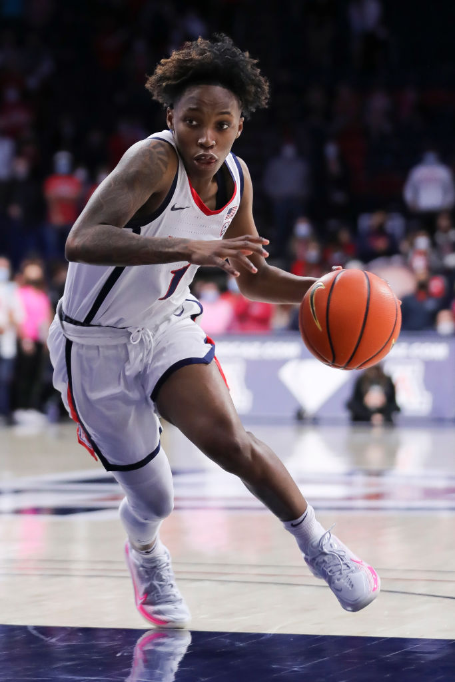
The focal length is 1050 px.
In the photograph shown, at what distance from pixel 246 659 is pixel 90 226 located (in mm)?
1355

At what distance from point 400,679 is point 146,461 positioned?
1178 mm

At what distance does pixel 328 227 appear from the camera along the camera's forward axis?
49.5 feet

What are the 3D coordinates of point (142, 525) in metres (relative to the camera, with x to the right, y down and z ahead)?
(-0.30, 0.66, 3.75)

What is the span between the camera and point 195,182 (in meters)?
3.52

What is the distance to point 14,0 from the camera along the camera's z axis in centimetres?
1877

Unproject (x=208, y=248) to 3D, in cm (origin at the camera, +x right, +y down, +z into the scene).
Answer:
(-5, -26, 301)

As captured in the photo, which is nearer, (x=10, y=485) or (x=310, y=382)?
(x=10, y=485)

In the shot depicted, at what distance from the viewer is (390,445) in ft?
30.5

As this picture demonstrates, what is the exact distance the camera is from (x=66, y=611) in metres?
3.69

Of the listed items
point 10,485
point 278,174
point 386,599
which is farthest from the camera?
point 278,174

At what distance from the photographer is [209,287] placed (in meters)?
12.5

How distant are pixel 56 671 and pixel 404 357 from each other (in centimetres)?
853

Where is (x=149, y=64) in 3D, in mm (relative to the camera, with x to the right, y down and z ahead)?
(-1295, -4589, 17422)

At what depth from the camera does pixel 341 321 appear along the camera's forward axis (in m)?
3.63

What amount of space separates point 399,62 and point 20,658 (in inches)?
586

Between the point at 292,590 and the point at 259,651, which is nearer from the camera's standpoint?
the point at 259,651

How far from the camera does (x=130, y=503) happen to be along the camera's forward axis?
371 centimetres

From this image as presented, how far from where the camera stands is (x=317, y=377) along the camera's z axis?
1141 cm

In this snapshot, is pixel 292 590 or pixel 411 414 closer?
pixel 292 590

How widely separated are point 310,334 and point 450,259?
9196 mm

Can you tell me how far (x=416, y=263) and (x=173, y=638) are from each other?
9.46m

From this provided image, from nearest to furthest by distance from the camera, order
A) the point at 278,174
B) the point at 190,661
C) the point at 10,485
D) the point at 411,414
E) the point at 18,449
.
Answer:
the point at 190,661 < the point at 10,485 < the point at 18,449 < the point at 411,414 < the point at 278,174
